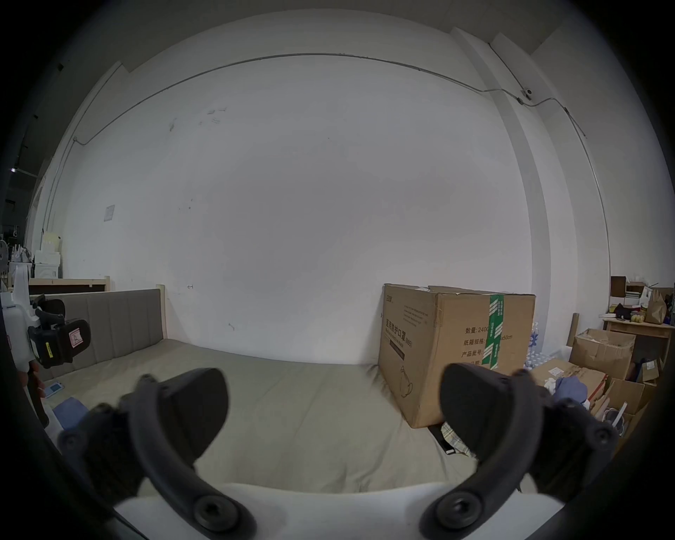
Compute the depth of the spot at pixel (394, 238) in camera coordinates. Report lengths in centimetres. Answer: 115.7
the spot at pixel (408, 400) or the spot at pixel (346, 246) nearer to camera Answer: spot at pixel (408, 400)
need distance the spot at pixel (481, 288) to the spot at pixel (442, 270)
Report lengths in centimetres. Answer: 36.2
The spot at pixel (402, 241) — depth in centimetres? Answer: 115.8
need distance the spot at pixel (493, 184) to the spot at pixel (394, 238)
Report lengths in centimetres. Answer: 105.0
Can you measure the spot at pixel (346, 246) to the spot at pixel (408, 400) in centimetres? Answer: 84.5
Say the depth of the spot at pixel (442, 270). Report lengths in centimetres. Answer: 116.4
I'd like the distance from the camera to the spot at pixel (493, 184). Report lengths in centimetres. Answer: 119.1
